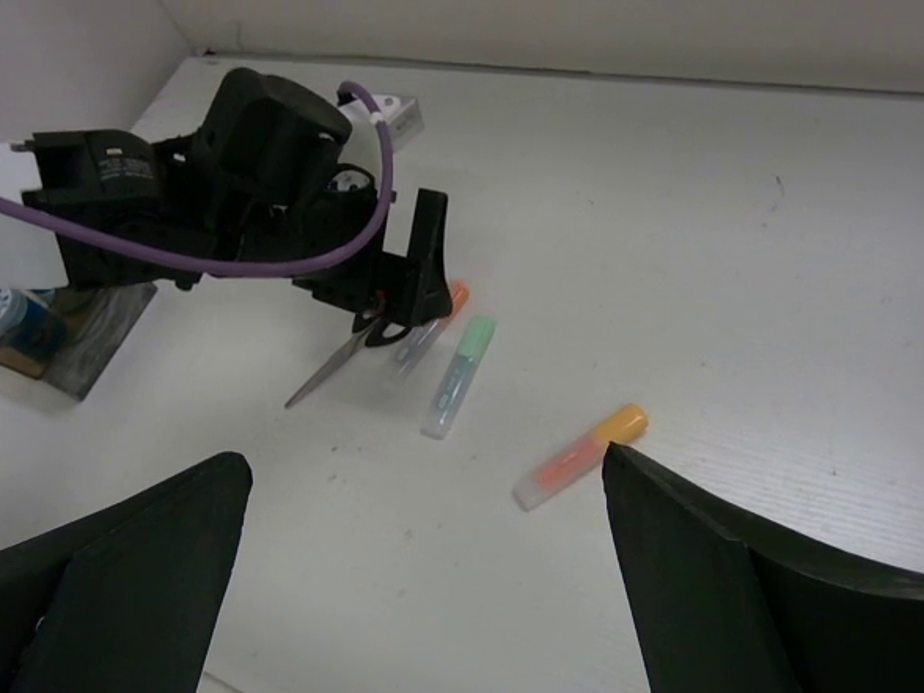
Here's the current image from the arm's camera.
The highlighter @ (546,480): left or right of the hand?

right

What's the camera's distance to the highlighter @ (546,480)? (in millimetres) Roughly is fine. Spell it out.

four hundred ninety-three millimetres

